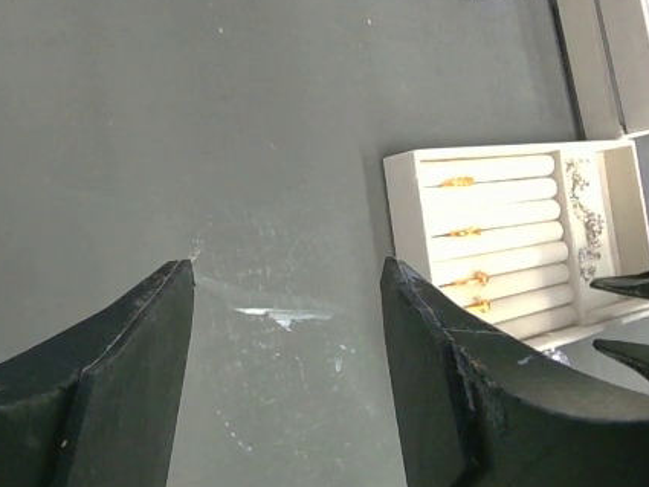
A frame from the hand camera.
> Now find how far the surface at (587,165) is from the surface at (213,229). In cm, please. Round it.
~31 centimetres
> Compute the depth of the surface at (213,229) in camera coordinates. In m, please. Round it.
~0.31 metres
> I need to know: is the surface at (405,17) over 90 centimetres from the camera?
no
